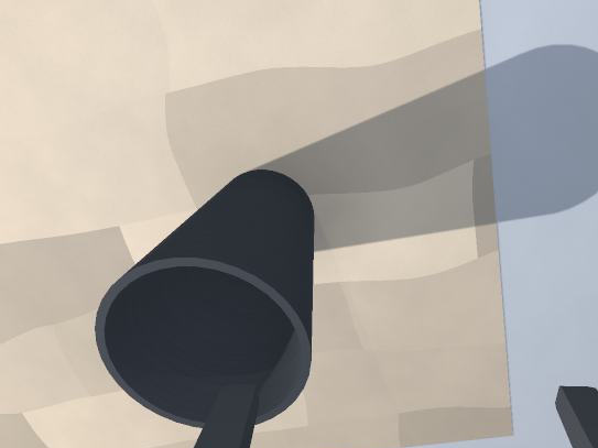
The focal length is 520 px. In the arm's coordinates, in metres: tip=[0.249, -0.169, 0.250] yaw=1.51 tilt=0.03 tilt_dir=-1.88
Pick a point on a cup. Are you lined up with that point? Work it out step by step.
Cup: at (218, 313)
Spot straight below the gripper: (390, 157)
Offset right in the image ≈ -0.075 m
Offset up in the image ≈ -0.055 m
Image right, in the arm's axes = (cos(yaw), sin(yaw)) = (cos(1.51), sin(1.51)) = (0.061, 0.998)
Image up, in the arm's axes = (-sin(yaw), cos(yaw)) = (-0.998, 0.061)
Move = offset right × image right + offset up × image up = -0.075 × (0.061, 0.998) + (-0.055) × (-0.998, 0.061) = (0.050, -0.078) m
Goal = tip + move = (0.249, -0.169) + (0.050, -0.078) = (0.299, -0.247) m
Length of the move = √(0.050² + (-0.078)²) = 0.093 m
Lined up (within 0.02 m)? 0.093 ≥ 0.02, so no
